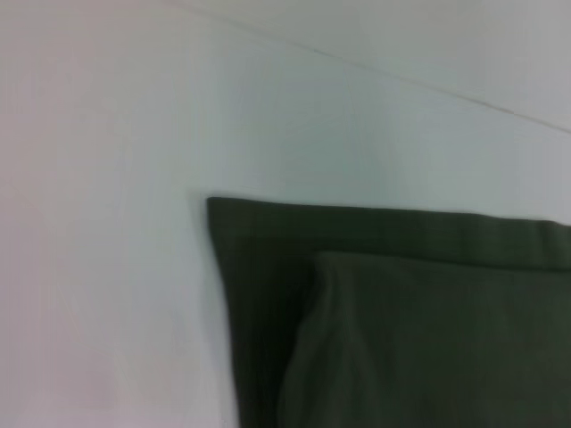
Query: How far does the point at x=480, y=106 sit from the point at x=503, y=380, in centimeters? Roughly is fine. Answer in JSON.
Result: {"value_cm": 21}
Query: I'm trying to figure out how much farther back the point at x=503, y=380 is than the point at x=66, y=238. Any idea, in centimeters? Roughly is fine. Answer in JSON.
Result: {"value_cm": 9}
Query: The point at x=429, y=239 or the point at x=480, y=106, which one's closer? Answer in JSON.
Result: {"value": "point at x=429, y=239"}
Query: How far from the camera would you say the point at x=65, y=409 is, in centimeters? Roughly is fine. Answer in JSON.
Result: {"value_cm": 21}
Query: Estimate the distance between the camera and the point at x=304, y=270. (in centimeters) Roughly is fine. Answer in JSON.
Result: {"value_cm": 28}
